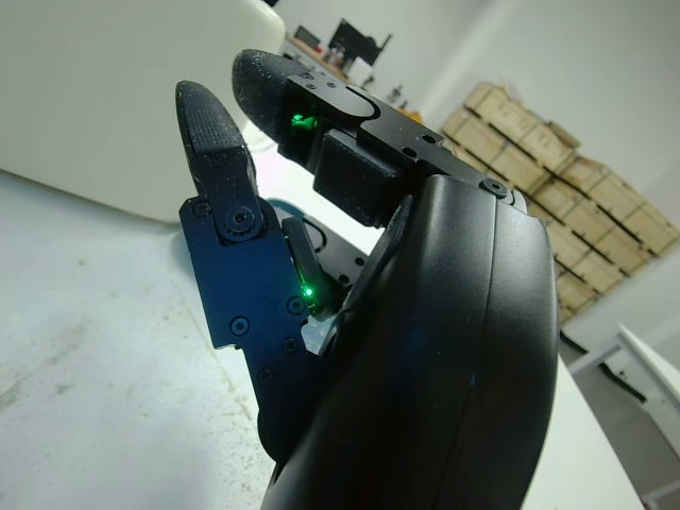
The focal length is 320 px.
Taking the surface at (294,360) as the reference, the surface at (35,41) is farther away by 3.8 in.
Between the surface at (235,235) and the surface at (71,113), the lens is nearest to the surface at (235,235).
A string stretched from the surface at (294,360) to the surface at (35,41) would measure 9.1 in.
